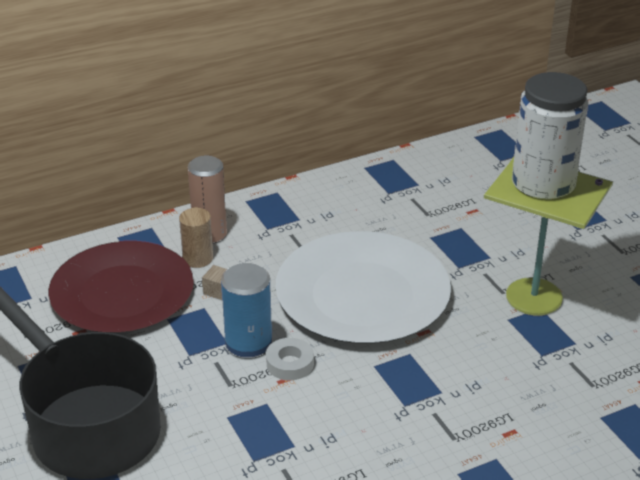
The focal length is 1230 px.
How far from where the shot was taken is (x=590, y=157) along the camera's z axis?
2.096 m

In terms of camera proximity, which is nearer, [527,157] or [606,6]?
[527,157]

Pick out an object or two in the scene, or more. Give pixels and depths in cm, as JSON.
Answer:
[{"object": "cylinder", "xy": [196, 237], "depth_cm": 181.8}, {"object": "can", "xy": [209, 192], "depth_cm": 183.9}]

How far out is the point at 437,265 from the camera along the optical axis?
1.825m

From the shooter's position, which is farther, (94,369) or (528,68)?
(528,68)

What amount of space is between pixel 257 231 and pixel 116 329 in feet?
1.026

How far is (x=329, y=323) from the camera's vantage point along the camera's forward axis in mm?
1740

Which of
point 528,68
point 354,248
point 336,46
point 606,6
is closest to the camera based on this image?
point 354,248

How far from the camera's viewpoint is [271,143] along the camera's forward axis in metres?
2.361

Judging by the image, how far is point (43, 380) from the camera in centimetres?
158.7

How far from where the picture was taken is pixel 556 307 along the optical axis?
177.1 centimetres

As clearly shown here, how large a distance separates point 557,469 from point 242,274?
0.481 meters

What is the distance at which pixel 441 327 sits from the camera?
174.6 centimetres

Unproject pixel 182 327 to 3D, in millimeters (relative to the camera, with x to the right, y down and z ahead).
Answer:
(-196, 125, 1746)

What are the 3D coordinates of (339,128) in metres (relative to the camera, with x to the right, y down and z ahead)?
(0.038, -0.220, 2.418)

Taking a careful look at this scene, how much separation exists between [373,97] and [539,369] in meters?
0.889

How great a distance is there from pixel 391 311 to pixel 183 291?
0.304 m

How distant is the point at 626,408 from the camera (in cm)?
161.8
